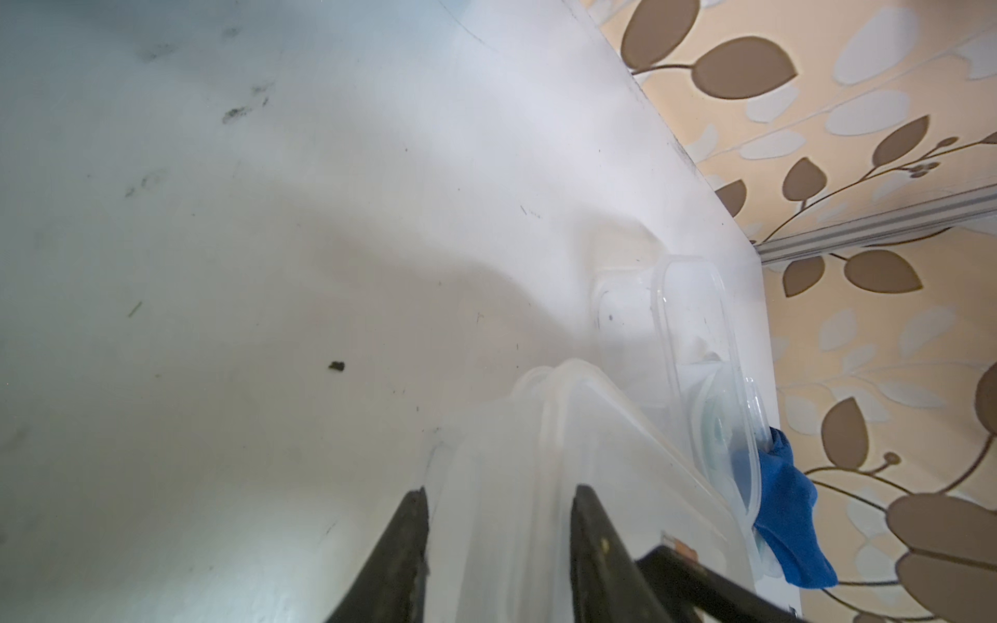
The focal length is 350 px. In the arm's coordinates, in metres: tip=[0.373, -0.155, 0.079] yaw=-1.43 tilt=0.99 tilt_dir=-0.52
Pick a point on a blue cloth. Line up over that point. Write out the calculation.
Blue cloth: pixel (784, 524)
Spot straight below the gripper: (388, 475)
Gap right in the image ≈ 0.438 m
Gap up in the image ≈ -0.092 m
Image right, in the arm's axes = (cos(yaw), sin(yaw)) = (cos(-1.43), sin(-1.43)) = (0.140, -0.990)
Image up, in the arm's axes = (-sin(yaw), cos(yaw)) = (0.990, 0.140)
Move = gap right * image right + gap up * image up = 0.438 * (0.140, -0.990) + (-0.092) * (0.990, 0.140) = (-0.030, -0.447) m
New position = tip + move = (0.373, -0.155) + (-0.030, -0.447) = (0.343, -0.602) m
Distance to move = sqrt((-0.030)^2 + (-0.447)^2) = 0.448 m
Lined up already (within 0.02 m)? 0.448 >= 0.02, so no
